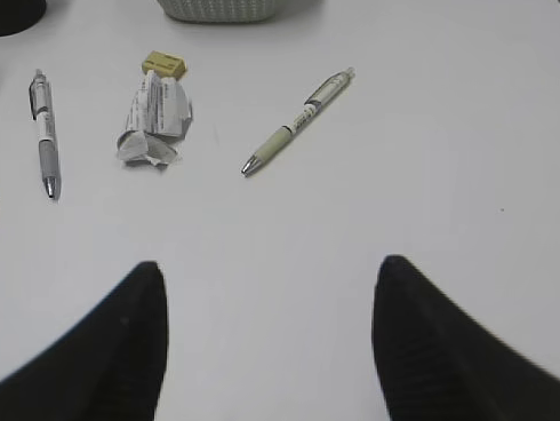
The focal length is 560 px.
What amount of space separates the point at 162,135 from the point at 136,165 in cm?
3.4

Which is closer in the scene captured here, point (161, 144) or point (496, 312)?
point (496, 312)

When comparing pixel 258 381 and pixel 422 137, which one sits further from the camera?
pixel 422 137

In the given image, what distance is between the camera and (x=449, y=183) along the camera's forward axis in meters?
0.421

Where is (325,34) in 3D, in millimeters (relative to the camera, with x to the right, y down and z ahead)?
(43, -166, 523)

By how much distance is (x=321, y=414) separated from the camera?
0.330m

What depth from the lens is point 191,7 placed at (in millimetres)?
518

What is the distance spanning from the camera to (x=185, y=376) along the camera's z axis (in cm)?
34.4

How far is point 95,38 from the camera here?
53.1cm

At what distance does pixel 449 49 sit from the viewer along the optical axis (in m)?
0.506

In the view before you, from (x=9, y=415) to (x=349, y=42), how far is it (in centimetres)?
49.2

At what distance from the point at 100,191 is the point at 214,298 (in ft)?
0.423

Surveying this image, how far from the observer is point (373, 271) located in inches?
15.00

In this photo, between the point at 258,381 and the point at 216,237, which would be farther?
the point at 216,237

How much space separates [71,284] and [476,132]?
32.5 centimetres

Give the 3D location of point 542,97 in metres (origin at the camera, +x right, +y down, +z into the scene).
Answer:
(0.218, -0.094, 0.468)

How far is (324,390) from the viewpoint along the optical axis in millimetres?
338

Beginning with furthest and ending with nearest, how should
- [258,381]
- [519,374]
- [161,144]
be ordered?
[161,144] → [258,381] → [519,374]

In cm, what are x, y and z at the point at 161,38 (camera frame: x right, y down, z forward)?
(-11.3, -16.4, 52.9)

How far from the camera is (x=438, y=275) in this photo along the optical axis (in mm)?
378

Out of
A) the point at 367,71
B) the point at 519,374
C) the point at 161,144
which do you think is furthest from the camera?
the point at 367,71

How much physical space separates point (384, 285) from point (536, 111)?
1.338ft
